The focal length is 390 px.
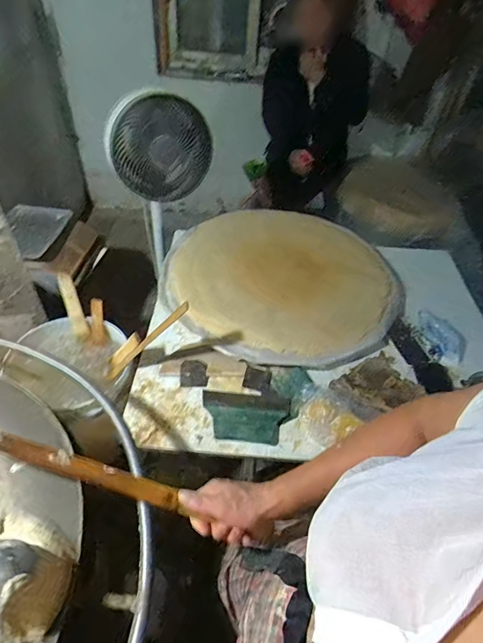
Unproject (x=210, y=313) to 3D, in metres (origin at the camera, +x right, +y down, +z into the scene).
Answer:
(-0.081, -0.022, 1.039)

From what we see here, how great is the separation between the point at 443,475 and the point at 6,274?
3.511 feet

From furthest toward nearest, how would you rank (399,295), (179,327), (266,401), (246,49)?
(246,49), (399,295), (179,327), (266,401)

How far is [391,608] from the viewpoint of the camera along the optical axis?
0.248 meters

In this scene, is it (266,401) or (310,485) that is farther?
(266,401)

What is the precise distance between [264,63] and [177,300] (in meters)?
1.600

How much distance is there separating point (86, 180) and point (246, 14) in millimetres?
1372

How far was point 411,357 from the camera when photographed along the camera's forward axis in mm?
1024

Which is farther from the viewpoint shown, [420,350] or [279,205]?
[279,205]

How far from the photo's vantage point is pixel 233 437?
821 mm

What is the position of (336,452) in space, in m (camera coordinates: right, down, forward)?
(0.116, 0.159, 0.477)

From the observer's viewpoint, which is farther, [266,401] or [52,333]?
[52,333]

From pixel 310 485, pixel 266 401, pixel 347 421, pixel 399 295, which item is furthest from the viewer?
pixel 399 295

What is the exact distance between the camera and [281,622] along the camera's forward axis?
0.380 m

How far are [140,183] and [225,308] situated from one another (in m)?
0.482

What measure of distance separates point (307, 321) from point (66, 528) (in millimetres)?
736

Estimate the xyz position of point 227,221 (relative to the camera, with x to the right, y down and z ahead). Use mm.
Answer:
(-47, -330, 1300)

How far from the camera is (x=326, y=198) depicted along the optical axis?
7.206 ft

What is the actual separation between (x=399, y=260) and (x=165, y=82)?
6.473 ft

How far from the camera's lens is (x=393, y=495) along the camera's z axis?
28.3 cm

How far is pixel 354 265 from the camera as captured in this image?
1.238m

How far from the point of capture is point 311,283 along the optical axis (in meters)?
1.131

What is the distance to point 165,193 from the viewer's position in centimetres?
121.5
